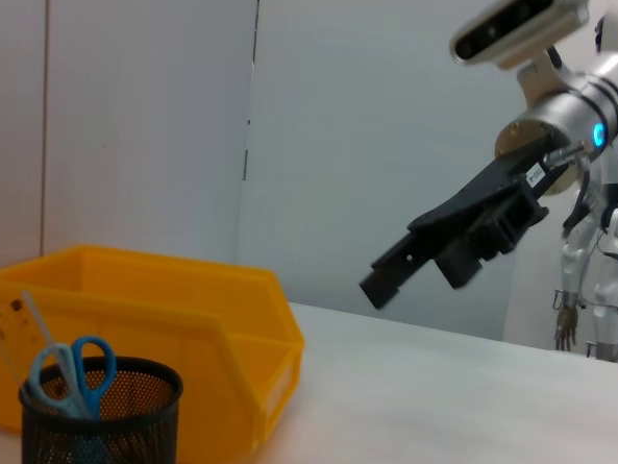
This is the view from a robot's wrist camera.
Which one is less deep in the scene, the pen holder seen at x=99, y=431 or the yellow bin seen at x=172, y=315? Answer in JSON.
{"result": "pen holder"}
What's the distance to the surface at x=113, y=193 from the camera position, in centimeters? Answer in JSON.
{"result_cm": 62.0}
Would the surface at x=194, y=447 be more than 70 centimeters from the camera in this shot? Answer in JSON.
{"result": false}
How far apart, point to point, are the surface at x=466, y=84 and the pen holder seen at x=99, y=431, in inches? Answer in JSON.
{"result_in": 27.5}
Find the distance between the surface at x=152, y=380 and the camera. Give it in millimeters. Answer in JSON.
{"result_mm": 371}
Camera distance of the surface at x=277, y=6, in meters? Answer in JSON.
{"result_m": 0.869}
